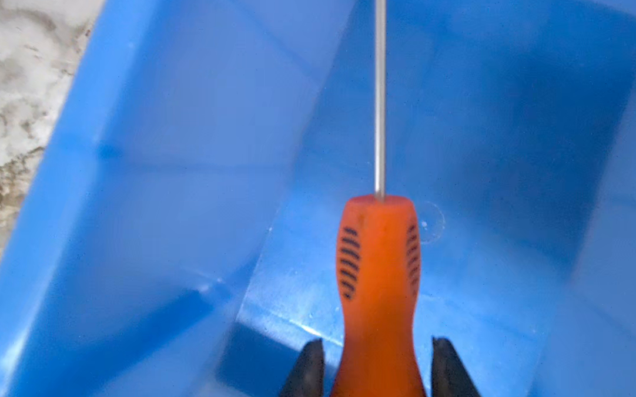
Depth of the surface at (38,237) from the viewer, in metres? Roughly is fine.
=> ~0.08 metres
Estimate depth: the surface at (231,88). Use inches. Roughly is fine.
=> ~4 inches
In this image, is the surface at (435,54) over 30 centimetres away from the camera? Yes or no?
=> No
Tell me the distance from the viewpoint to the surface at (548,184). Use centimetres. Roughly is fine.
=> ~16 centimetres
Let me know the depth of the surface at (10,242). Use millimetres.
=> ~80 millimetres
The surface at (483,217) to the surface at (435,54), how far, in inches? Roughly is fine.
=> ~3 inches
